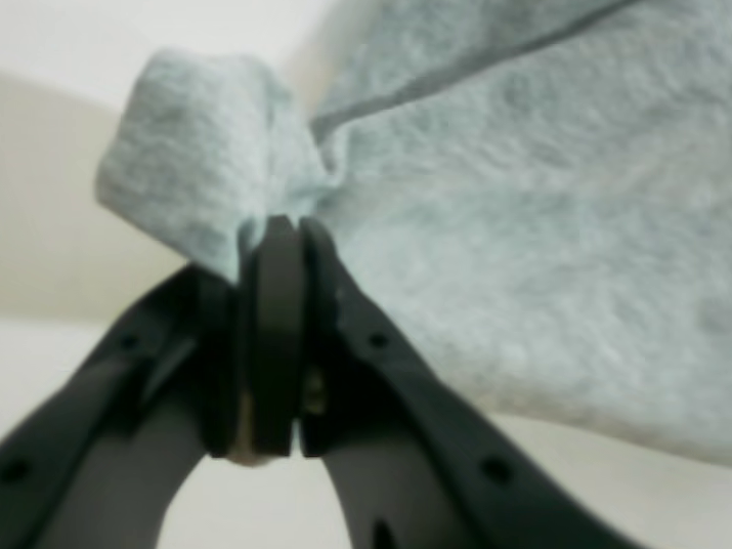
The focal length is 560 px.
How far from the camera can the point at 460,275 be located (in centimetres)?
15.6

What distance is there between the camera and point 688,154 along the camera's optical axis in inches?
6.59

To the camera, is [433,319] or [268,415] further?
[433,319]

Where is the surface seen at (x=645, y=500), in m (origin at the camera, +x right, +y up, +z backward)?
(0.080, -0.066, -0.177)

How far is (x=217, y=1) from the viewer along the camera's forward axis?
6.15 inches

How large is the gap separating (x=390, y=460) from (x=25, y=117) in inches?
5.82

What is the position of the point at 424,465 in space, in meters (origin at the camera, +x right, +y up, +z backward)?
(0.006, -0.022, -0.066)

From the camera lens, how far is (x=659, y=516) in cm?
17.7

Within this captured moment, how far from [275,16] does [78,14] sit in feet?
0.19

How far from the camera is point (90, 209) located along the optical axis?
154mm

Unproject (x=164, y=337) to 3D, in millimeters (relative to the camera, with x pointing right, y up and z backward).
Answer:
(-31, -10, -82)

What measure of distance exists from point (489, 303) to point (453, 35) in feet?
0.23

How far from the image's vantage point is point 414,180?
151 mm

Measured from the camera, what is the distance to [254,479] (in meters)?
0.16

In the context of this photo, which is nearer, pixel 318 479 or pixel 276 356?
pixel 276 356

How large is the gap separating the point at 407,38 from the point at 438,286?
6.5cm

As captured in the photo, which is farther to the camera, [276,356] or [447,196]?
[447,196]

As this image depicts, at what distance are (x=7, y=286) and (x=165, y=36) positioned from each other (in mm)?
88

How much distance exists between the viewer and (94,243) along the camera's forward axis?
0.15 meters

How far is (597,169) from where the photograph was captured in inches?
6.41

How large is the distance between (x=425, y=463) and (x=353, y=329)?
27 millimetres
